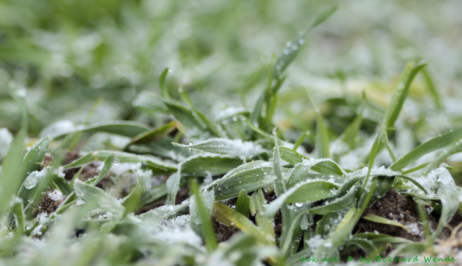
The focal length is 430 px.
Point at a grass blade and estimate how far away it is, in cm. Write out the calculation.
Position in the image: (204, 219)
Edge pixels: (193, 181), (213, 249)
Apparent span = sqrt((213 - 193)**2 + (249 - 181)**2) = 71 px
True span ~ 3.0 cm
Depth = focal length * true span / apparent span = 430 * 3.0 / 71 = 18.2 cm
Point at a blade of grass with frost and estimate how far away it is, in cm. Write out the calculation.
Position in the image: (280, 186)
Edge pixels: (273, 129), (283, 241)
Apparent span = sqrt((283 - 273)**2 + (241 - 129)**2) = 112 px
True span ~ 5.4 cm
Depth = focal length * true span / apparent span = 430 * 5.4 / 112 = 20.7 cm
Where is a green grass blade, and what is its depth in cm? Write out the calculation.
Position in the image: (126, 158)
Edge pixels: (65, 165), (177, 166)
Apparent span = sqrt((177 - 65)**2 + (166 - 165)**2) = 112 px
True span ~ 6.5 cm
Depth = focal length * true span / apparent span = 430 * 6.5 / 112 = 25.0 cm
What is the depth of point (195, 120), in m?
0.274
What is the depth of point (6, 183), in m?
0.189
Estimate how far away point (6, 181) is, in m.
0.189
